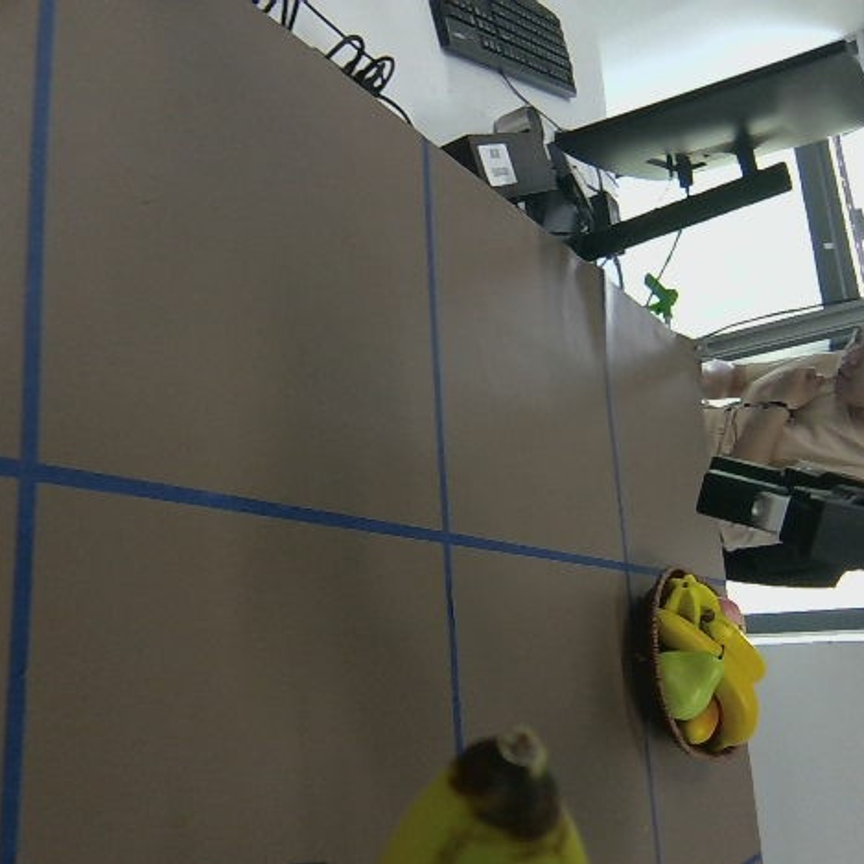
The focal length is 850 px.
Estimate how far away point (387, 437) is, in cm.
66.1
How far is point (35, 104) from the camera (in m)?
0.47
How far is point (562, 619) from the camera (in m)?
0.82
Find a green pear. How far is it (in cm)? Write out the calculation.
Location: (691, 673)
Opposite edges: (691, 651), (691, 717)
Size in the image = 717 - 651 = 66 px
Physical size ~ 7.1 cm
Distance = focal length * physical size / size in the image = 850 * 7.1 / 66 = 91.4 cm
